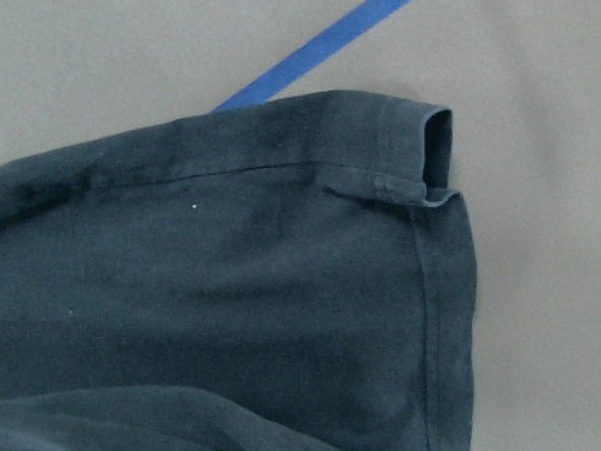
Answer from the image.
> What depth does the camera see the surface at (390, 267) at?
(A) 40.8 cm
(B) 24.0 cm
B
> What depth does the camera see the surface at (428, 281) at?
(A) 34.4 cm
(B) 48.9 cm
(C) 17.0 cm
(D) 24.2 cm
D
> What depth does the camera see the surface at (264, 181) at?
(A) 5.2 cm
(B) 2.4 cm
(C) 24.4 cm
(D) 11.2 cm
C
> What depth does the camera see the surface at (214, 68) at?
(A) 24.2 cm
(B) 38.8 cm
A
